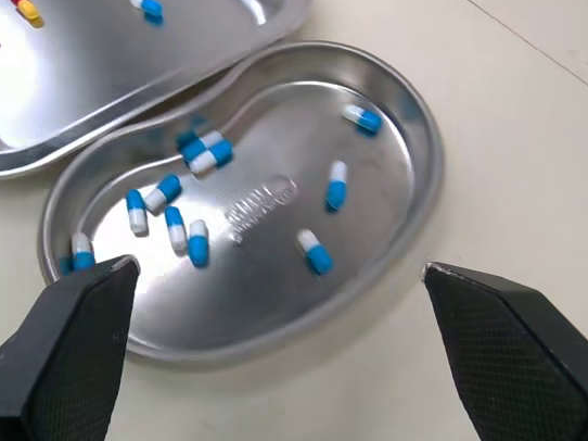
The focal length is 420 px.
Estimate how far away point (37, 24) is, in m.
0.24
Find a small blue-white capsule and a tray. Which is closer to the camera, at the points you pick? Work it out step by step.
Small blue-white capsule: at (167, 191), depth ~ 19.0 cm
Tray: at (278, 104), depth ~ 21.2 cm
Comparison: 19.0 < 21.2
Closer: small blue-white capsule
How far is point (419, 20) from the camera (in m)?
0.24
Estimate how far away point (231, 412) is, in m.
0.16
